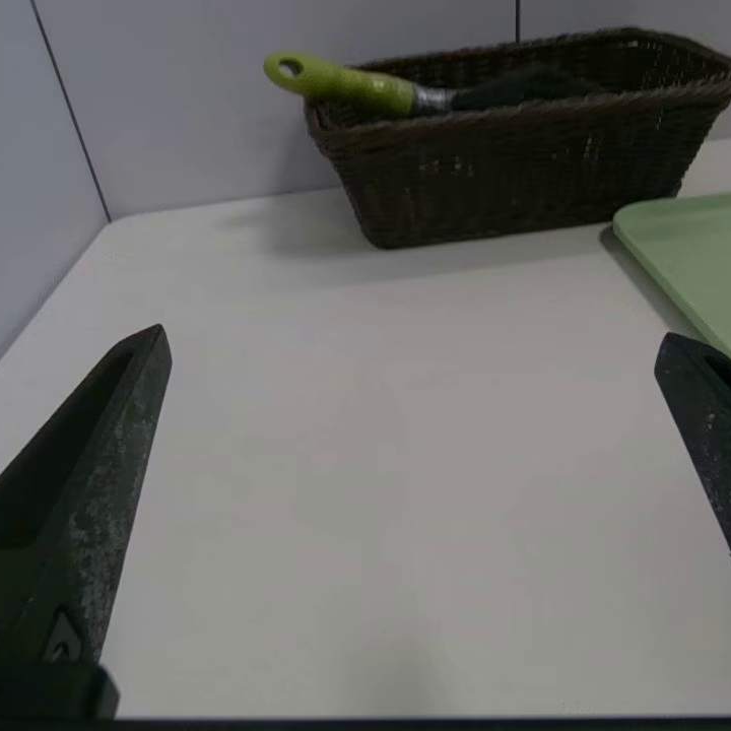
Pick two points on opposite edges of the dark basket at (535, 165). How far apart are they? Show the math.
True span: about 25.5 cm
Opposite edges: (332, 162), (722, 110)
Apparent span = sqrt((722 - 332)^2 + (162 - 110)^2) = 393 px
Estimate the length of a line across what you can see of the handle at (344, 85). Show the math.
True span: about 12.1 cm
Opposite edges: (264, 64), (412, 103)
Apparent span = sqrt((412 - 264)^2 + (103 - 64)^2) = 153 px
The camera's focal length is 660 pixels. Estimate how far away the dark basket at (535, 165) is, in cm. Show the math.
Depth = focal length * true span / apparent span = 660 * 25.5 / 393 = 42.8 cm
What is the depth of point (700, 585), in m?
0.23
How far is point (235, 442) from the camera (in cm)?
33.2
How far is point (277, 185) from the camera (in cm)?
64.5
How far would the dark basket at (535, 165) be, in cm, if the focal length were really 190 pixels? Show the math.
Depth = focal length * true span / apparent span = 190 * 25.5 / 393 = 12.3 cm
